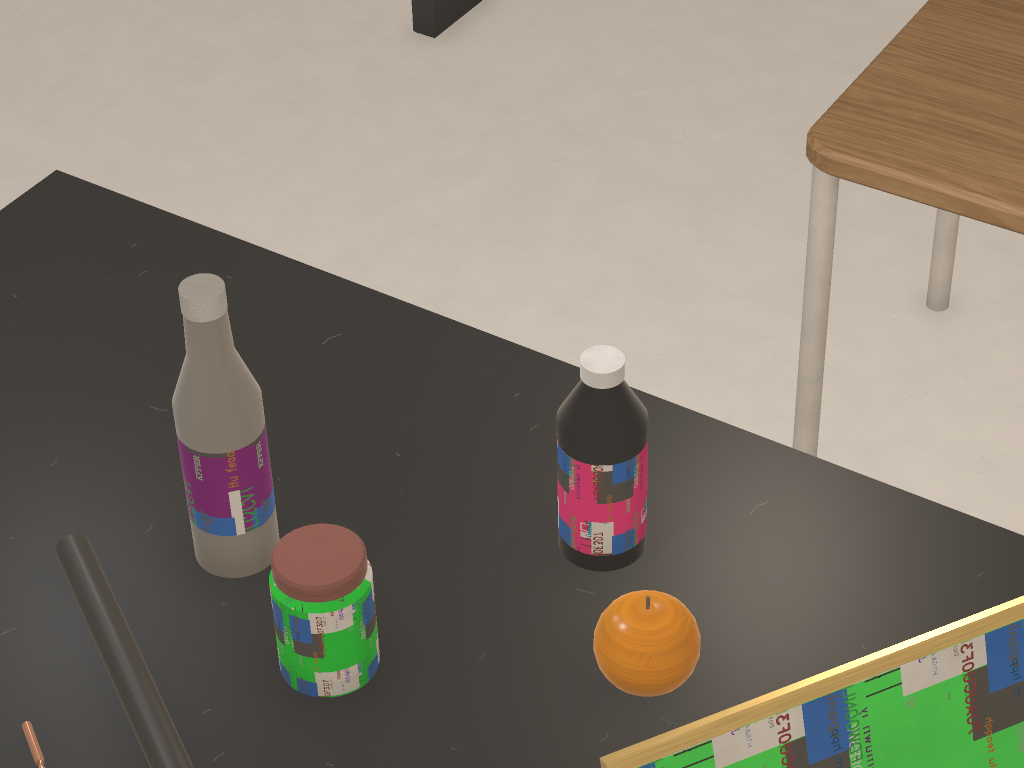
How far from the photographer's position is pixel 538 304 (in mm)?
2849

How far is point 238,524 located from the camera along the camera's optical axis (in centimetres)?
155.1

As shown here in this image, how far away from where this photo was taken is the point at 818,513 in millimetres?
1618

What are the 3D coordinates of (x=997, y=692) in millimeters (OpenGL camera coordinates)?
(267, -169, -1245)

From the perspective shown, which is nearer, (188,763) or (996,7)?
(188,763)

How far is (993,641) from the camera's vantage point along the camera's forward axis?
4.045 ft

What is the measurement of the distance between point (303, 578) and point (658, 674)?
0.234 meters

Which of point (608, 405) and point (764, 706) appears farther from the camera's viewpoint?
point (608, 405)

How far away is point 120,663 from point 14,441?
281mm

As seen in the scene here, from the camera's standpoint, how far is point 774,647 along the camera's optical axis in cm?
151.8

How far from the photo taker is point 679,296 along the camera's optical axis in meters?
2.855

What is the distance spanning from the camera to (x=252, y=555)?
5.162ft

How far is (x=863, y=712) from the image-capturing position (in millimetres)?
1211

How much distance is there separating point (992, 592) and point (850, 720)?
0.376 metres

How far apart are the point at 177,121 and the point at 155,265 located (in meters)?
1.367

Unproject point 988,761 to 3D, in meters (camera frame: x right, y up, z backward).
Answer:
(0.264, -0.209, -1.258)

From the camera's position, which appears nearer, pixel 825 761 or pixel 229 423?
pixel 825 761
